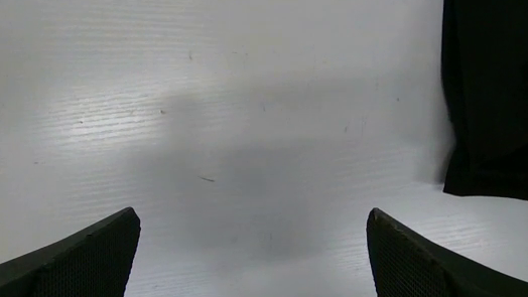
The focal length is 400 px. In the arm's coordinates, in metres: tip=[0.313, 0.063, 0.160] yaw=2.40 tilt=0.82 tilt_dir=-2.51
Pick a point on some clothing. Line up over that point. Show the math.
Clothing: pixel (518, 85)
Spot straight below the gripper: (217, 176)
Offset right in the picture: about 0.250 m
Offset up in the picture: about 0.075 m
Picture right, in the arm's axes = (cos(yaw), sin(yaw)) = (cos(2.40), sin(2.40)) = (-0.737, 0.675)
Picture up, in the arm's axes = (-sin(yaw), cos(yaw)) = (-0.675, -0.737)
Move = offset right * picture right + offset up * picture up = 0.250 * (-0.737, 0.675) + 0.075 * (-0.675, -0.737) = (-0.235, 0.113) m
Goal = tip + move = (0.313, 0.063) + (-0.235, 0.113) = (0.078, 0.176) m
Length of the move = sqrt((-0.235)^2 + 0.113^2) = 0.261 m
Lined up before the move (within 0.02 m)? 0.261 >= 0.02, so no
